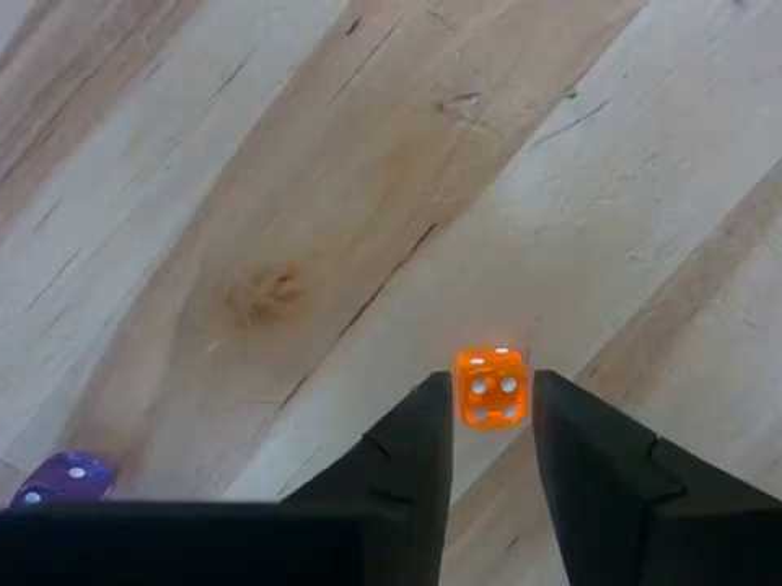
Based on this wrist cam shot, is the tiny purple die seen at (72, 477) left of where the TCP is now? Yes.
